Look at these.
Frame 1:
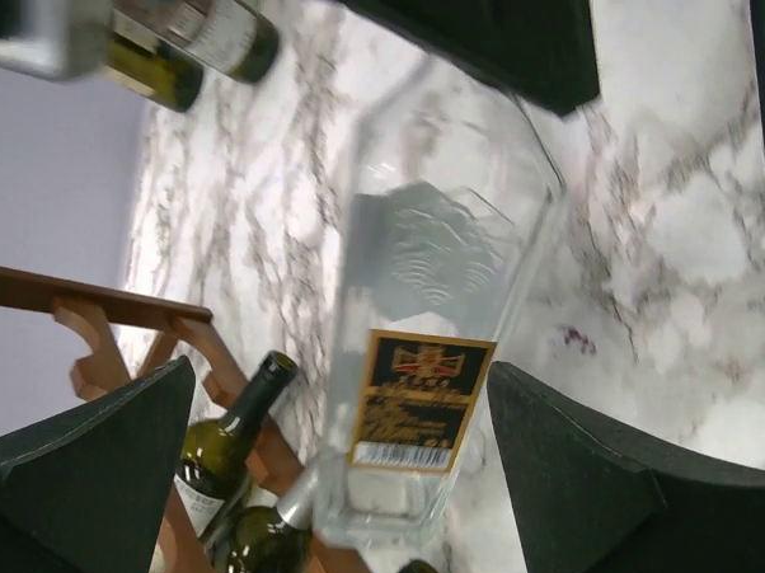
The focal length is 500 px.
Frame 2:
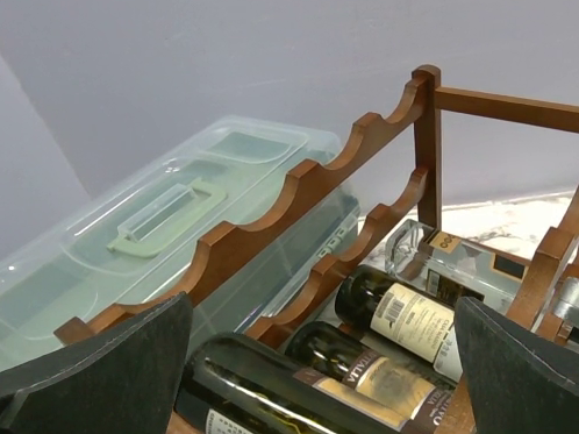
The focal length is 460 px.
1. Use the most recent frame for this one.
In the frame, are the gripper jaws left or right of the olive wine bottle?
Left
